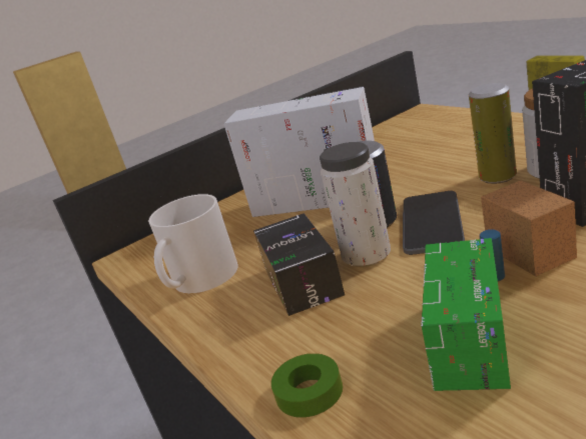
What is the depth separation between point [314, 234] and point [233, 189], the farther of the two?

approx. 0.371 meters

Could you estimate how far the can at [493, 132] is from the camera?

approx. 0.811 meters

Which of the two, the box at [294, 147] or the mug at [192, 244], is further from the camera?

the box

